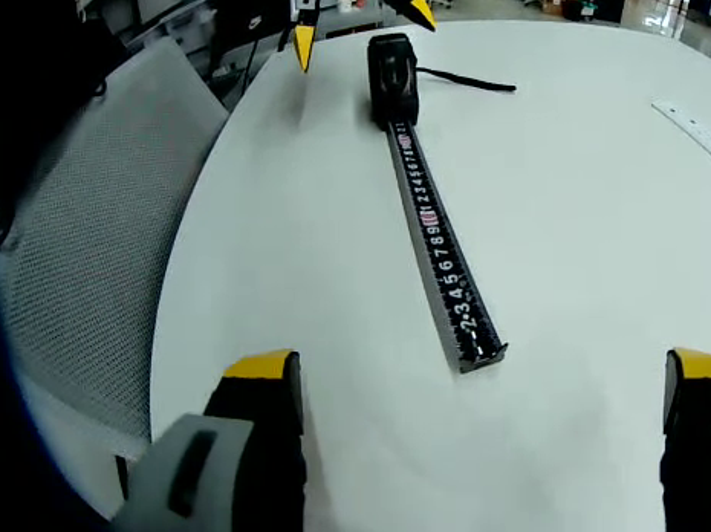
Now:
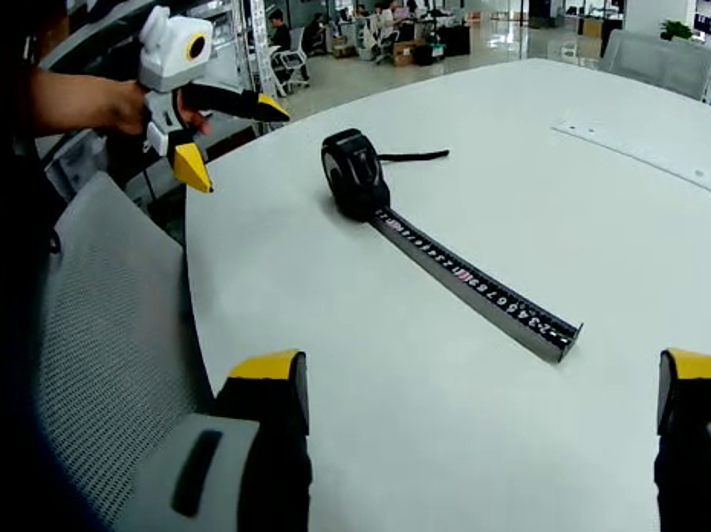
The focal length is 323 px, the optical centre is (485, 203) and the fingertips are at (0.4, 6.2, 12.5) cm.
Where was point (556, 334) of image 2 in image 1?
[475, 337]
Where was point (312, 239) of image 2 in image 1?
[329, 134]
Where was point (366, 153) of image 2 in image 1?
[397, 59]
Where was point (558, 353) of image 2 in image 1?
[462, 364]
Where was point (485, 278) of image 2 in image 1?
[447, 231]
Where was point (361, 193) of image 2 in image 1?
[390, 101]
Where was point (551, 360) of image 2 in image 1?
[453, 366]
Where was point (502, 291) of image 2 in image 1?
[454, 254]
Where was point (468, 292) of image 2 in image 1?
[419, 239]
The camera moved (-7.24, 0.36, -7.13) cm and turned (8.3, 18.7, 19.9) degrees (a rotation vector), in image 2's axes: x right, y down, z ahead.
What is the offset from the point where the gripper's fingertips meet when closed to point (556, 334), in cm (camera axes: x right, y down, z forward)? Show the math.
Same point in image 1: (475, 337)
Lens distortion: small
Corrected for the turn = (475, 337) rotated by (-8.3, -18.7, -19.9) degrees = (424, 417)
Shift in x = 424 - 556 = -132 px
Pixels from centre = 424 - 485 = -61 px
Depth = (focal length * move right - pixels from centre * move ahead) / shift = (323 * (-7.24) - (-61) * (-7.13)) / (-132) = (-2338.52 - 434.93) / (-132) = -2773.45 / (-132) = 21.0 cm
Right of the camera ~ 5.0 cm
Down from the camera ~ 9.3 cm
From the fingertips = (right, down, depth) - fingertips = (5.0, 9.3, 21.0) - (0.4, 6.2, 12.5) = (4.6, 3.1, 8.5) cm
If I closed now, would that point be between the fingertips? no
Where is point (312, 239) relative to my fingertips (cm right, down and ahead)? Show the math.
Same point in image 1: (329, 134)
Lens distortion: significant, but it mostly cancels in the depth
Corrected for the turn = (329, 134) rotated by (-8.3, -18.7, -19.9) degrees = (161, 262)
Shift in x = 161 - 312 = -151 px
Pixels from centre = 161 - 485 = -324 px
Depth = (focal length * move right - pixels from centre * move ahead) / shift = (323 * (-7.24) - (-324) * (-7.13)) / (-151) = (-2338.52 - 2310.12) / (-151) = -4648.64 / (-151) = 30.8 cm
Right of the camera ~ -18.4 cm
Down from the camera ~ 3.8 cm
From the fingertips = (right, down, depth) - fingertips = (-18.4, 3.8, 30.8) - (0.4, 6.2, 12.5) = (-18.8, -2.4, 18.3) cm
If I closed now, would that point be between the fingertips? no
